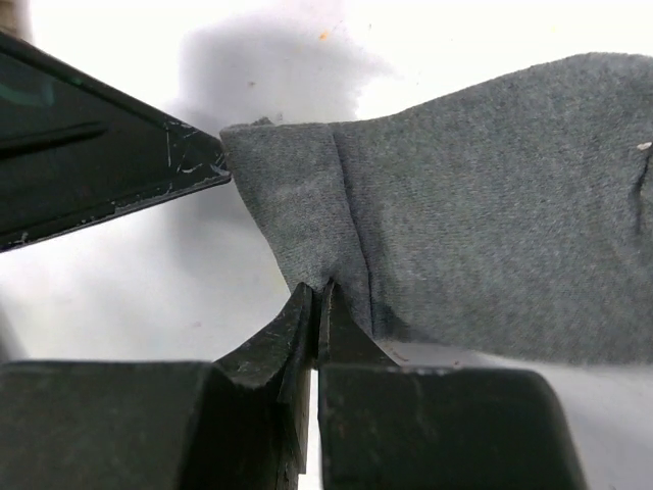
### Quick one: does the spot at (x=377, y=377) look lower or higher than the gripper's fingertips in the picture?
Lower.

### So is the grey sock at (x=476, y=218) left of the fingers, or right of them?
Right.

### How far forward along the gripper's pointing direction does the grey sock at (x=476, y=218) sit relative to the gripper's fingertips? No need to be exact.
0.01 metres.

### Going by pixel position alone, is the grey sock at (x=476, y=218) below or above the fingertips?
Above.

